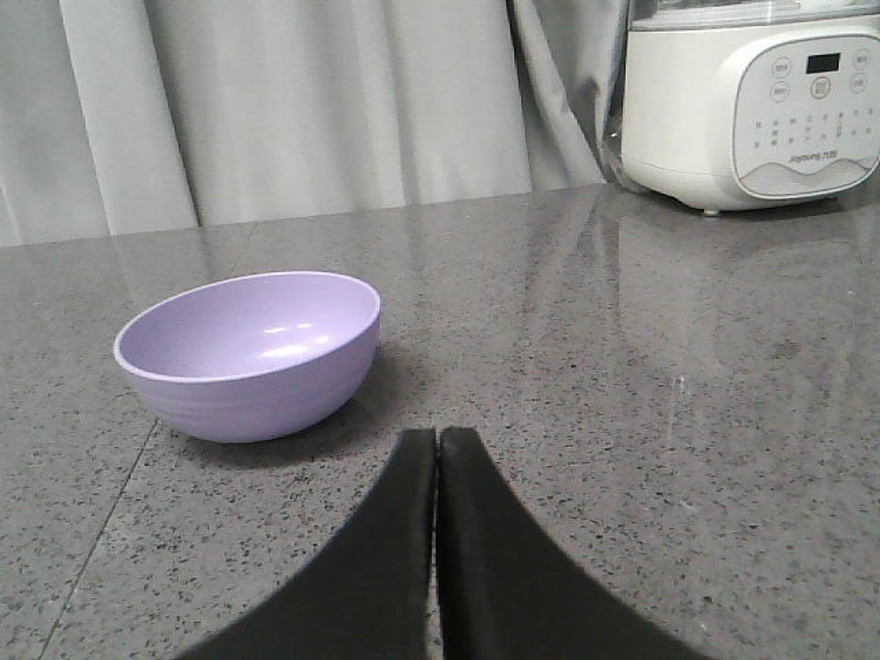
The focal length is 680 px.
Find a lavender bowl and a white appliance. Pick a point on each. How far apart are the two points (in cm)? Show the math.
Lavender bowl: pixel (242, 358), depth ≈ 40.2 cm
White appliance: pixel (752, 96), depth ≈ 57.0 cm
Gap in the image plane ≈ 42.7 cm
Depth gap = 57.0 − 40.2 = 16.8 cm
Total distance = √(gap in the image plane² + depth gap²) = √(42.7² + 16.8²) = 45.9 cm
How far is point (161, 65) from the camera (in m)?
0.711
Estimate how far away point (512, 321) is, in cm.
47.0
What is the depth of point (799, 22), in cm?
56.6
